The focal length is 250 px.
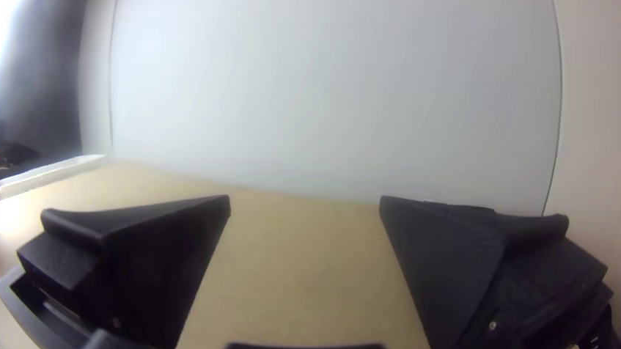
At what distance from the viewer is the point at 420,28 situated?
1.699 ft

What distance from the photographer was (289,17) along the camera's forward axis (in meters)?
0.603

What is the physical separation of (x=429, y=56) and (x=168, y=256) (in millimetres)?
664

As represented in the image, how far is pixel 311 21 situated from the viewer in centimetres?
59.0

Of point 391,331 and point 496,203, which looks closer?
point 391,331

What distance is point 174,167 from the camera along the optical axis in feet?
2.892

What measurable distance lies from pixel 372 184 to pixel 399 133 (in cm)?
15.6

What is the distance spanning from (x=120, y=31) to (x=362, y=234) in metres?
1.350

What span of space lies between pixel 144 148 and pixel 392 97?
0.996m

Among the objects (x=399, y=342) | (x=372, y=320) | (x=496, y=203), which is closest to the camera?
(x=399, y=342)

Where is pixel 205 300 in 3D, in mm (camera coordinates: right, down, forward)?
(-128, 163, 269)

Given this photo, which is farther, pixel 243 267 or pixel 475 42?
pixel 475 42

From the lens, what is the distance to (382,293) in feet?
0.966

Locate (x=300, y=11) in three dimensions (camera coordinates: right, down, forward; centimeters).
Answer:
(-2.8, -44.7, 58.9)

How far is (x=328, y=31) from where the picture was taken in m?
0.587

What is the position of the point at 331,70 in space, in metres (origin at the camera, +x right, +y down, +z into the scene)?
(0.057, -0.270, 0.618)

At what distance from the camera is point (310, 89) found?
649mm

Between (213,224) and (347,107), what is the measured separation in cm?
58.9

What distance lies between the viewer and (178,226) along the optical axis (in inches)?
2.81

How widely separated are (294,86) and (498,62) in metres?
0.581

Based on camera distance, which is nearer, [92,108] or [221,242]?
[221,242]

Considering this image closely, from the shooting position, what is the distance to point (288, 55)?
2.093ft

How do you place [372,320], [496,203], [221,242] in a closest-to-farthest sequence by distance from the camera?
[372,320] < [221,242] < [496,203]
